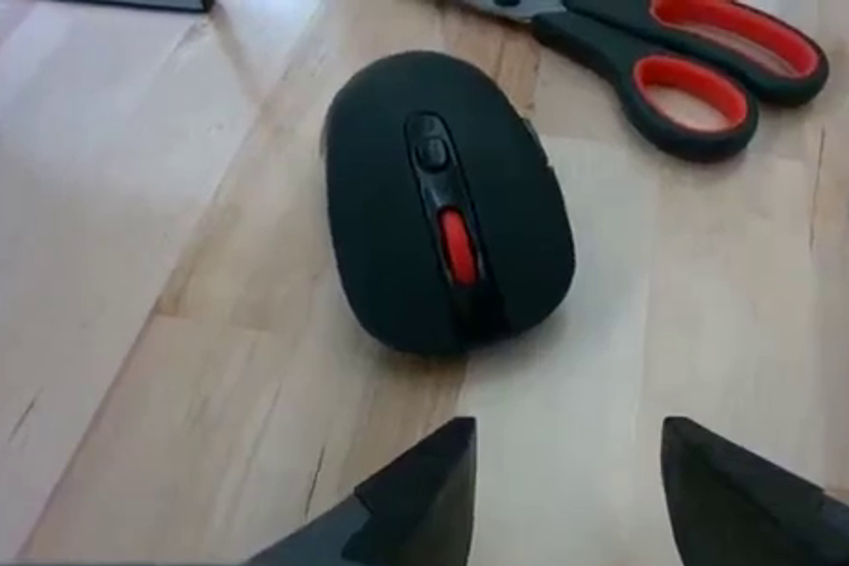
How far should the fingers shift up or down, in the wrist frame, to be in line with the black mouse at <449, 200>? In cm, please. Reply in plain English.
Relative to where the jaws point in the wrist view, the black mouse at <449, 200> is 3.7 cm up.
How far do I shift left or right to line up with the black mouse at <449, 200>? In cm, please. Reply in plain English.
To line the gripper up with the black mouse at <449, 200>, it needs to move 2.6 cm left.
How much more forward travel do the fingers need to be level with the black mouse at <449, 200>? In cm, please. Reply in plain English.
For the fingertips to be even with the black mouse at <449, 200>, the arm must advance 5.2 cm.
